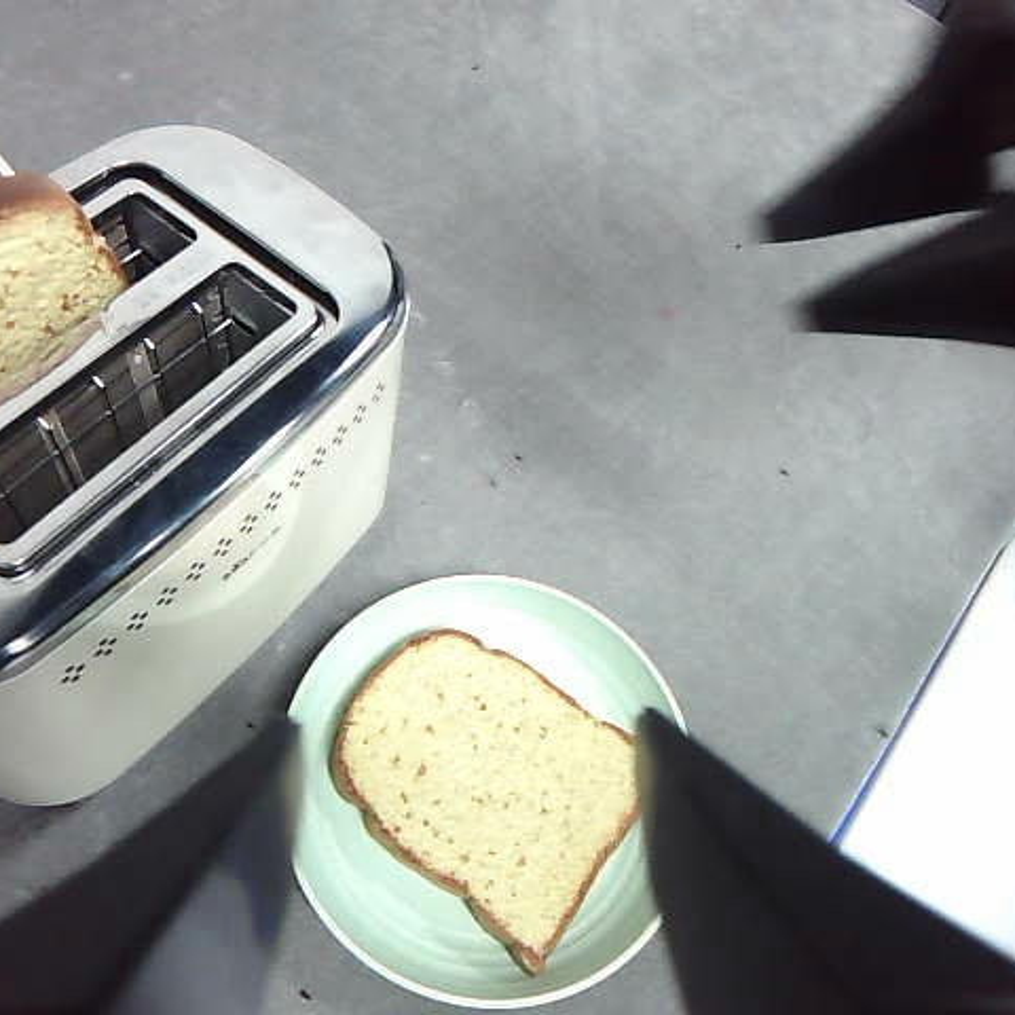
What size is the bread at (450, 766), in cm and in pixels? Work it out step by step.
Actual size ~ 13.4 cm
Endpoints: (354, 700), (599, 867)
Size in pixels = sqrt((599 - 354)**2 + (867 - 700)**2) = 297 px
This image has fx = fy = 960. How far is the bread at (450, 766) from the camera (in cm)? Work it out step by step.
Depth = focal length * actual size / size in pixels = 960 * 13.4 / 297 = 43.3 cm
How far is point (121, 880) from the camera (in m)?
0.082
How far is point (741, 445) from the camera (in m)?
0.606
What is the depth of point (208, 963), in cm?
9.0
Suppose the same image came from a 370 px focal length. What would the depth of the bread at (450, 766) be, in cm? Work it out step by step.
Depth = focal length * actual size / size in pixels = 370 * 13.4 / 297 = 16.7 cm
